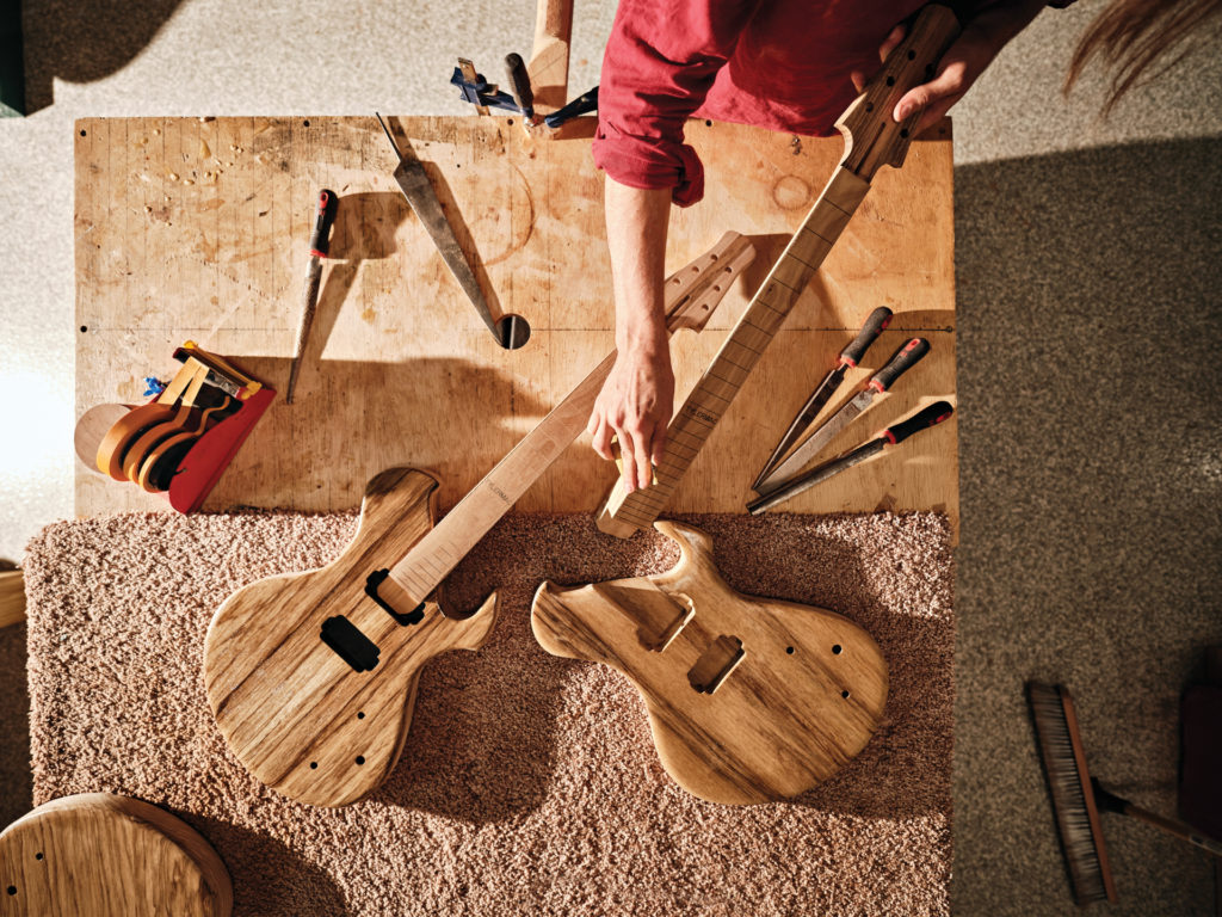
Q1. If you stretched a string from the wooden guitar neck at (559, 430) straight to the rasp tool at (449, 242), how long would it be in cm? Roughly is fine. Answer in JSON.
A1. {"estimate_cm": 31}

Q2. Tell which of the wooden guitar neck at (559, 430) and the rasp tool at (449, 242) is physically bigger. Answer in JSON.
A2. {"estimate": "wooden guitar neck"}

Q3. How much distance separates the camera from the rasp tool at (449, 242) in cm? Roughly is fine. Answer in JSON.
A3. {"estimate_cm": 110}

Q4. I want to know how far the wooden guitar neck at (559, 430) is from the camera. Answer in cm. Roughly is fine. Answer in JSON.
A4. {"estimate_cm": 104}

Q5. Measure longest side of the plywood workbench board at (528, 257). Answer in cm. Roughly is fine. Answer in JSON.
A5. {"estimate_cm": 124}

